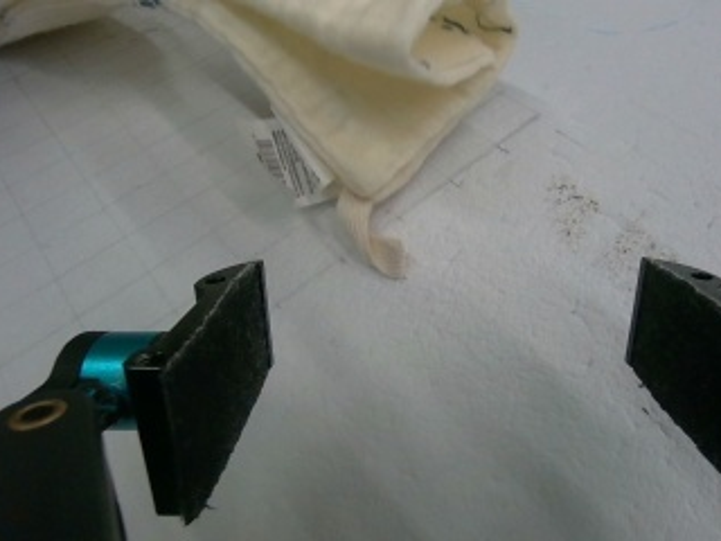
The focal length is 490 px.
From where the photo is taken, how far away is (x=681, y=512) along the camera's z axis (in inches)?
3.95

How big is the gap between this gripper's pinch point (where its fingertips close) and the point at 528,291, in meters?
0.040

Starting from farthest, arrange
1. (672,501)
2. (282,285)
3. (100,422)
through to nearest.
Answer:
(282,285)
(672,501)
(100,422)

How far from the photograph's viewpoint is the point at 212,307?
7.9 cm

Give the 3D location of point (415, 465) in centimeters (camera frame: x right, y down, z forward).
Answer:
(1.3, 4.6, 11.5)

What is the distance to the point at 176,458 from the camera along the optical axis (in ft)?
0.216

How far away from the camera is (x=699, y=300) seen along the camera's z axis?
0.074 metres

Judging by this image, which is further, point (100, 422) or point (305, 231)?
point (305, 231)

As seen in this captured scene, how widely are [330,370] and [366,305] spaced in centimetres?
2.2

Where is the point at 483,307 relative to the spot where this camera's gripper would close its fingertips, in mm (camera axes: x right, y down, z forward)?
(17, 4, 25)

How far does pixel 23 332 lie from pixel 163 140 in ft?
0.285

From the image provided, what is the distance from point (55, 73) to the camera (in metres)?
0.242

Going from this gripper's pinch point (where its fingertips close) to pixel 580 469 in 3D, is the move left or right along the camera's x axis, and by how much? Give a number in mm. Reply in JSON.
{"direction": "right", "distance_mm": 33}

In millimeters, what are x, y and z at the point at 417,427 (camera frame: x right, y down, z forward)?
(14, 39, 120)

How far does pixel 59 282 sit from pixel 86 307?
0.016 m

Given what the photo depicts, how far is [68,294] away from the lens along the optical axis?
0.161m

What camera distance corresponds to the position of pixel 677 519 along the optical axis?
10.0cm

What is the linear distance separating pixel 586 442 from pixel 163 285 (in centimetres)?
12.9

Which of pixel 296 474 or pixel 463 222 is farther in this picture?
pixel 463 222

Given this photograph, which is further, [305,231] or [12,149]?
[12,149]

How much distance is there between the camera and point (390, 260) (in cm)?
15.1

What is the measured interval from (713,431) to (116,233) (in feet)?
0.577

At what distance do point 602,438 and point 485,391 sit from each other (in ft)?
0.096

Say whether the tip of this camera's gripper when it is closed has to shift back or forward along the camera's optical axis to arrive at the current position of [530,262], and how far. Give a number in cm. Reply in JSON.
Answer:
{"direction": "forward", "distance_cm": 3.2}

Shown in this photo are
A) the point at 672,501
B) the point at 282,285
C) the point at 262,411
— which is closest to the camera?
the point at 672,501

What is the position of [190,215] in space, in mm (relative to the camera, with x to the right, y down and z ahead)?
(-58, -19, 174)

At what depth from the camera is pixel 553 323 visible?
13.0 centimetres
